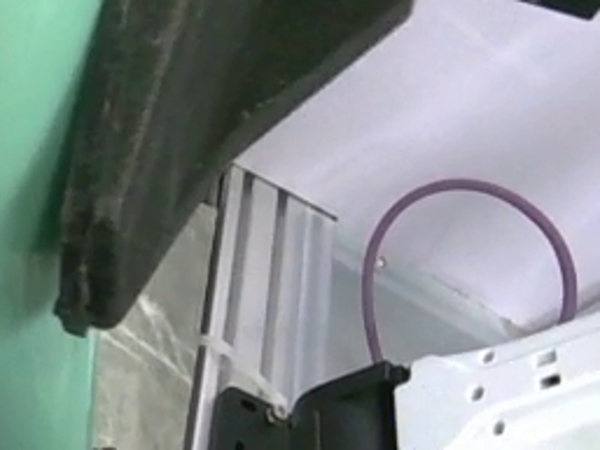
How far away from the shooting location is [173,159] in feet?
0.293

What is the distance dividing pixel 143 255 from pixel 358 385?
1.309 feet

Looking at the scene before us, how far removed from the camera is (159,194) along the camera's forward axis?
0.087 meters

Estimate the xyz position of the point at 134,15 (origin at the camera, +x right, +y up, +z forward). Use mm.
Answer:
(-13, 17, 81)

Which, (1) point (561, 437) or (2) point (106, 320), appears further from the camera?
(1) point (561, 437)

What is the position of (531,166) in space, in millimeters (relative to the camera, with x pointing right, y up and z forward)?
(146, 36, 746)

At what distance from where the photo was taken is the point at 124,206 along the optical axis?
80 mm

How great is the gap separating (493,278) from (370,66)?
21.7 cm

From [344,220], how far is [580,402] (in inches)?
14.75

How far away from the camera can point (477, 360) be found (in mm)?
459

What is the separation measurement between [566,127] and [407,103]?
9.9 centimetres

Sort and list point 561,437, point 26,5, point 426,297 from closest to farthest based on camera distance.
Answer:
point 26,5
point 561,437
point 426,297

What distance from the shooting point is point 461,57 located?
0.684m

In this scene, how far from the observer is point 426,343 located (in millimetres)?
767

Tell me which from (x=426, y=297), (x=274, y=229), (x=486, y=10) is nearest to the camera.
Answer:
(x=486, y=10)

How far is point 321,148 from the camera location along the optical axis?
0.740 meters

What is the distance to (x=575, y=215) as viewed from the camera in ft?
2.548

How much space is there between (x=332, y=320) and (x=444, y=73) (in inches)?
6.82

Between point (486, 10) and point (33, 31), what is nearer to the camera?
point (33, 31)

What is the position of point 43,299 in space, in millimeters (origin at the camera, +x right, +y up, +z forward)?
(-25, -7, 96)

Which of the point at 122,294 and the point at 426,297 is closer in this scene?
the point at 122,294

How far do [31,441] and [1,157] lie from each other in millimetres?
37

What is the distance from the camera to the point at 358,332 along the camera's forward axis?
730 millimetres
